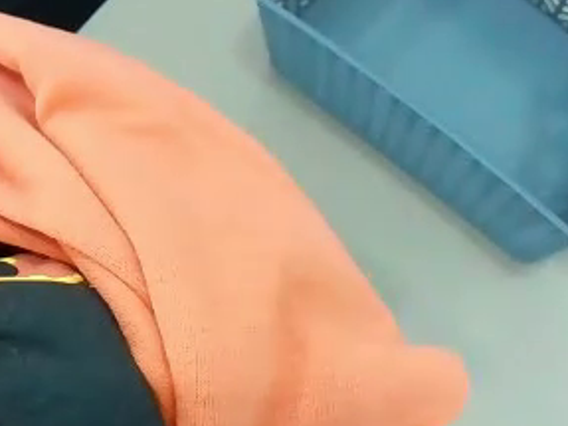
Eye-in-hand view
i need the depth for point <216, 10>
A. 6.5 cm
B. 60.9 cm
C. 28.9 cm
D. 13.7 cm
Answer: B. 60.9 cm
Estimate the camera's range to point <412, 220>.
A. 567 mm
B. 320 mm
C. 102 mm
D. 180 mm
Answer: A. 567 mm
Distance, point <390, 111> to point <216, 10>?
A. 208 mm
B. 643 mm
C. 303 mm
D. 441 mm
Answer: A. 208 mm
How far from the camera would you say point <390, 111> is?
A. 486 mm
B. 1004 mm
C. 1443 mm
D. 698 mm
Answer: A. 486 mm
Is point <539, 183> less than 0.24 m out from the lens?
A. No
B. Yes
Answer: A. No
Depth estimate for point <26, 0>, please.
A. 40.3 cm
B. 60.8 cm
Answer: B. 60.8 cm
